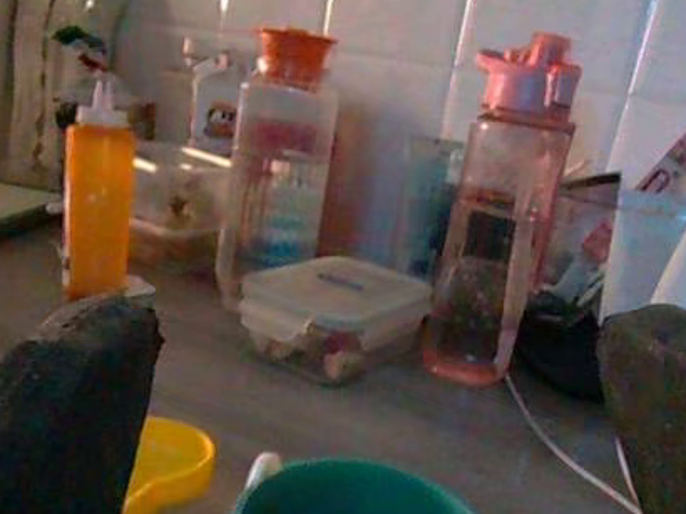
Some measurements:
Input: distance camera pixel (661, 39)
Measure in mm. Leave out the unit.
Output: 593
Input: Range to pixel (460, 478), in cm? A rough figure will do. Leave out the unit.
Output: 37
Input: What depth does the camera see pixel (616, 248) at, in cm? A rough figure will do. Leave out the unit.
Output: 54
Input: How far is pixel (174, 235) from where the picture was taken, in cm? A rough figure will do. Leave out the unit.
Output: 64
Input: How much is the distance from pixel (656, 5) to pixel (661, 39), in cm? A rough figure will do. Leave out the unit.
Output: 3
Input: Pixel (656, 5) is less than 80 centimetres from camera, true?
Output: Yes.
